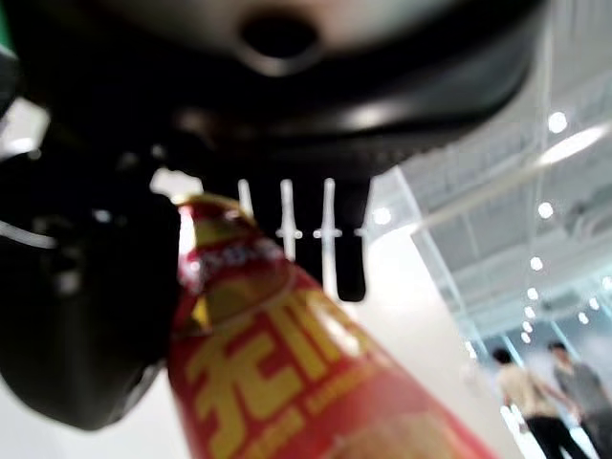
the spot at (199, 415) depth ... 0.060 metres
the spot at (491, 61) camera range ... 0.044 metres
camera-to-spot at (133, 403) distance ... 0.086 metres
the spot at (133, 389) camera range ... 0.079 metres
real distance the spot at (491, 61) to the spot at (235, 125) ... 0.043 metres
